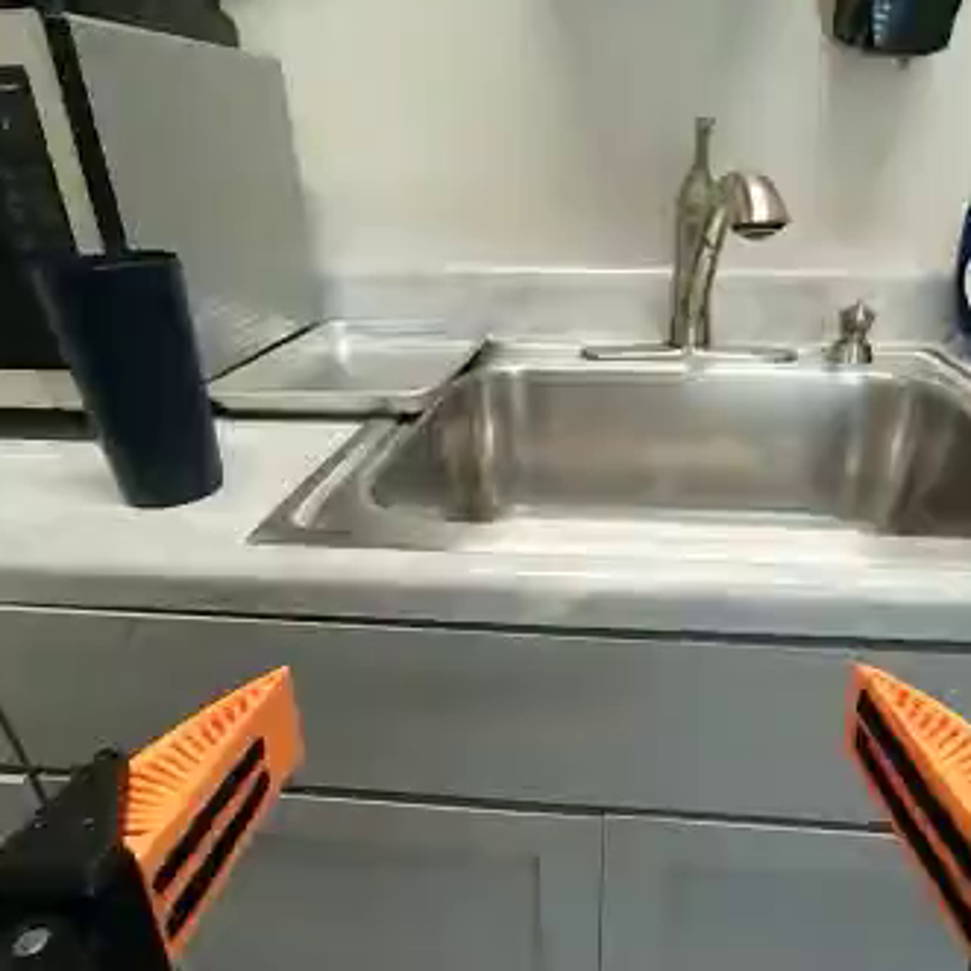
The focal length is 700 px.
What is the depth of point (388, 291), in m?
0.92
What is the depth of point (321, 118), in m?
0.85
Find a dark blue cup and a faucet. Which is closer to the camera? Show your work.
Dark blue cup: at (133, 379), depth ≈ 45.5 cm
Faucet: at (705, 239), depth ≈ 73.3 cm
Comparison: 45.5 < 73.3
Answer: dark blue cup
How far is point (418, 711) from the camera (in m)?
0.47
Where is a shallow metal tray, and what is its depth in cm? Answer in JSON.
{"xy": [350, 362], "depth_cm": 76.6}
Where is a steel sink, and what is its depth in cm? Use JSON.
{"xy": [734, 450], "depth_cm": 82.5}
